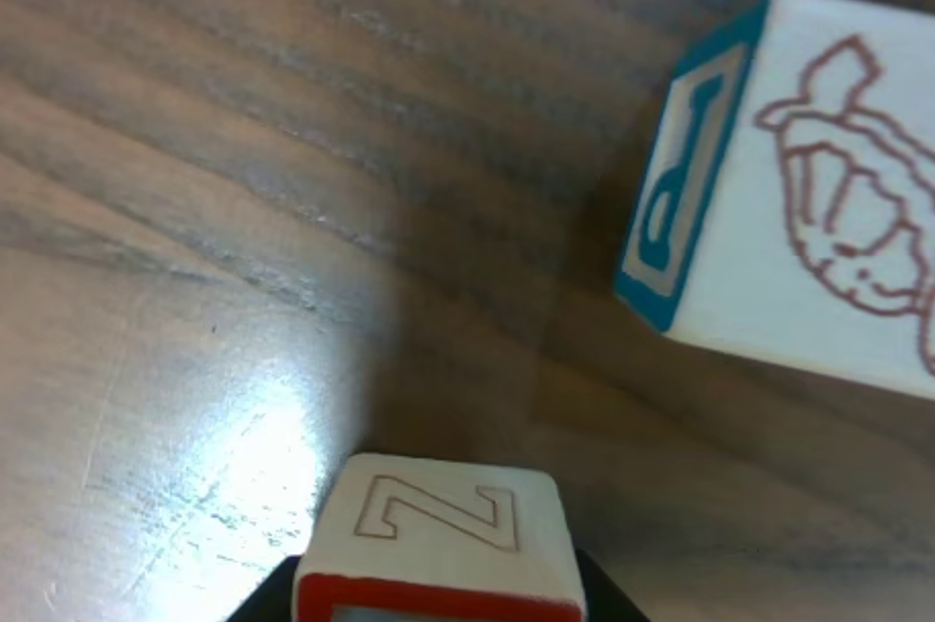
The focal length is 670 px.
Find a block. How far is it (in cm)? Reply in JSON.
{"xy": [436, 588], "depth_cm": 6.9}
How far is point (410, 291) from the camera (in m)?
0.091
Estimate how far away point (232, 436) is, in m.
0.098
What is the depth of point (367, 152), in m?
0.086
